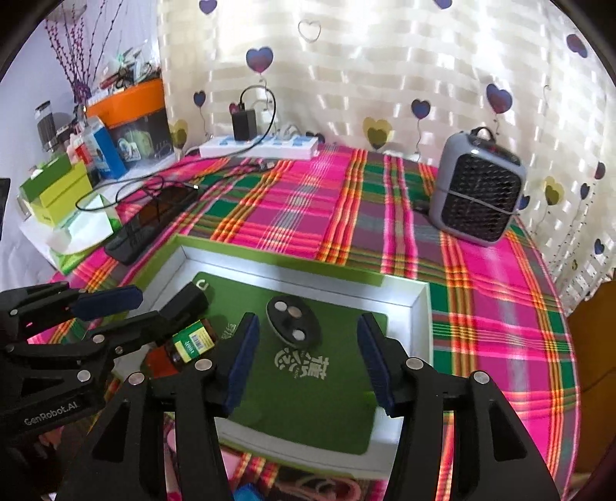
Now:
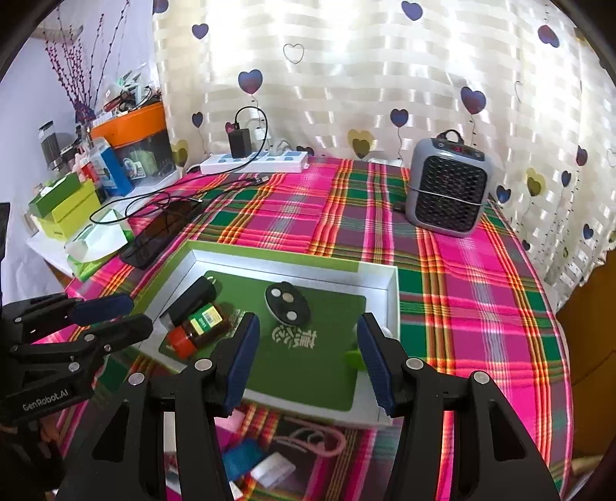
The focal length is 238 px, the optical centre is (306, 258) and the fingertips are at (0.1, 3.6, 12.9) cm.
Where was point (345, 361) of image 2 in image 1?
[361, 397]
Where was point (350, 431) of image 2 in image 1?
[363, 481]
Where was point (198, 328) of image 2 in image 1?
[184, 355]
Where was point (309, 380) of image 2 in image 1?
[318, 418]
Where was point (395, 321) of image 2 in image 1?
[425, 348]
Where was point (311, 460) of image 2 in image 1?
out of view
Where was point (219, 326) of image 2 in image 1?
[209, 351]
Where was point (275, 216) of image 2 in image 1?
[280, 209]
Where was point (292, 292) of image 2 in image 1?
[300, 306]
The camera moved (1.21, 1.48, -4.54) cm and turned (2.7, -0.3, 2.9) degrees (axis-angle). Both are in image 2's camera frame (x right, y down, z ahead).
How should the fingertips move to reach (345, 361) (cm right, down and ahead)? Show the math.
In image 1: (361, 397)
Lens distortion: too large to triangulate
Estimated depth ≈ 18.3 cm
Right of the camera ≈ 3.3 cm
Down from the camera ≈ 8.6 cm
Offset = (right, down, depth) - fingertips = (3.3, 8.6, 18.3) - (0.1, 3.6, 12.9) = (3.2, 5.0, 5.4) cm
Between the fingers? no
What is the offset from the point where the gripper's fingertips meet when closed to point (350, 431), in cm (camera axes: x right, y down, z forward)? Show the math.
In image 1: (363, 481)
Lens distortion: too large to triangulate
Estimated depth ≈ 14.1 cm
Right of the camera ≈ 3.3 cm
Down from the camera ≈ 13.0 cm
Offset = (right, down, depth) - fingertips = (3.3, 13.0, 14.1) - (0.1, 3.6, 12.9) = (3.2, 9.4, 1.2) cm
Between the fingers? no
